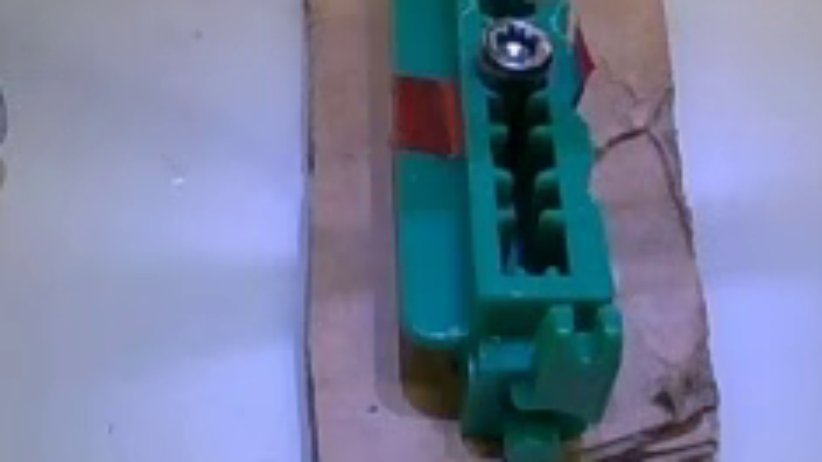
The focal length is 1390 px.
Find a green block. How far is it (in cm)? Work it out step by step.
Pixel: (501, 232)
Endpoints: (392, 170), (589, 139)
Span in pixels = √((589 - 392)² + (170 - 139)²) = 199 px
Actual span ≈ 1.4 cm
Depth = focal length · actual span / span in pixels = 1390 · 1.4 / 199 = 9.8 cm
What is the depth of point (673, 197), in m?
0.10
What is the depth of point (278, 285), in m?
0.10
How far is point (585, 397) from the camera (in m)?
0.09
